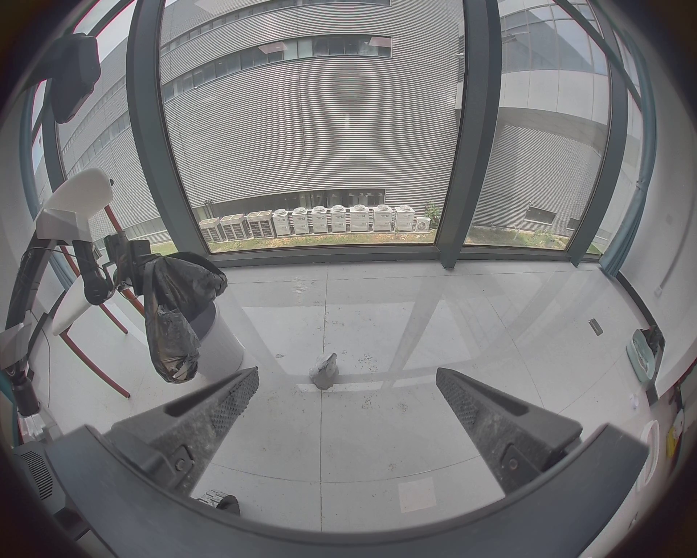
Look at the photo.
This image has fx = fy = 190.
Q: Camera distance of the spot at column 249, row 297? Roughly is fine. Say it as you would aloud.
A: eight hundred forty-six millimetres
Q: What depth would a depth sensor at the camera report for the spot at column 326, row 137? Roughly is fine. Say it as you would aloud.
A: six hundred ninety-nine millimetres
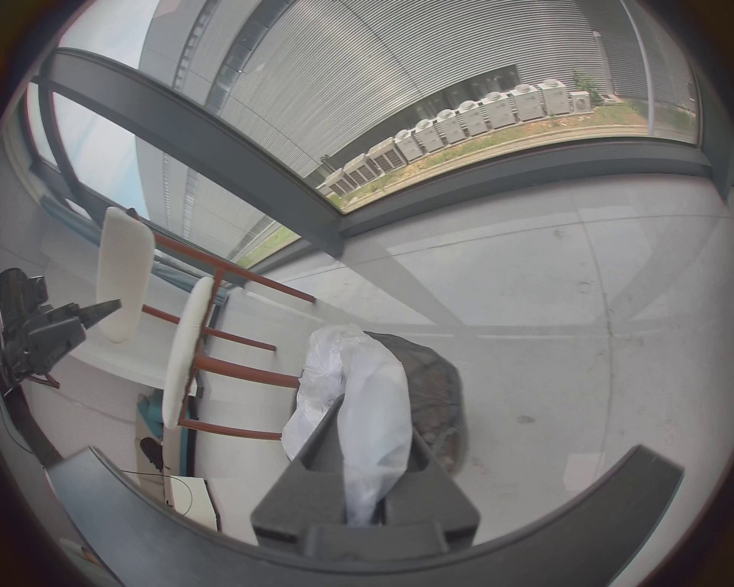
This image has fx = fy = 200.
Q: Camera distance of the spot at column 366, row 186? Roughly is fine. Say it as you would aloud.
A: six hundred forty-eight millimetres
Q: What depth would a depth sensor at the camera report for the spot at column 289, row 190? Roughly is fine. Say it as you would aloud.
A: six hundred thirty-one millimetres
